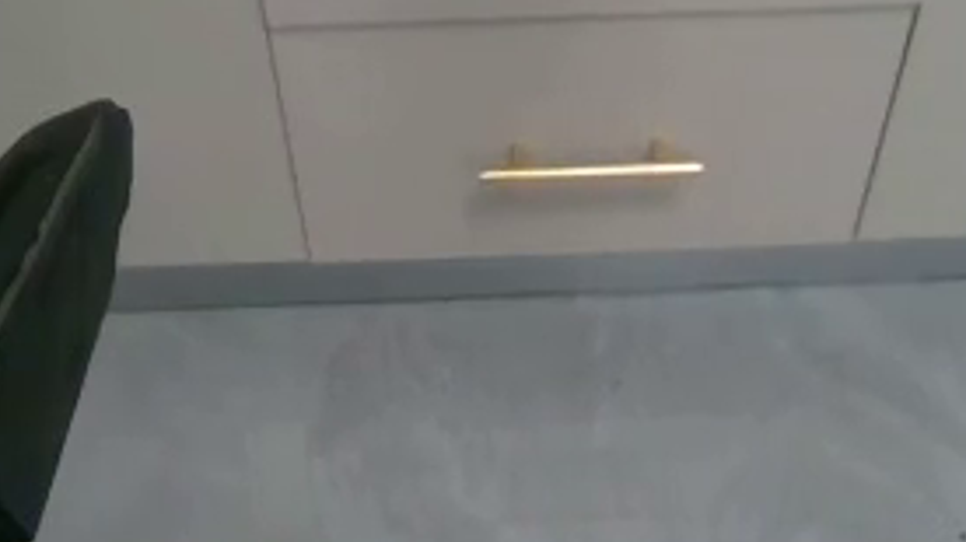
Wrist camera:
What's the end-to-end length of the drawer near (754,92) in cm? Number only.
38.7

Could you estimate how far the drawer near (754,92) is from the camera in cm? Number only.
73.2

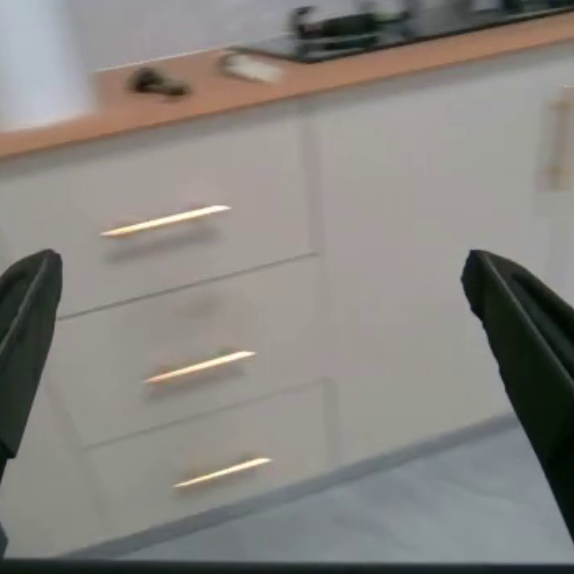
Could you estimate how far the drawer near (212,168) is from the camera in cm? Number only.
65.3

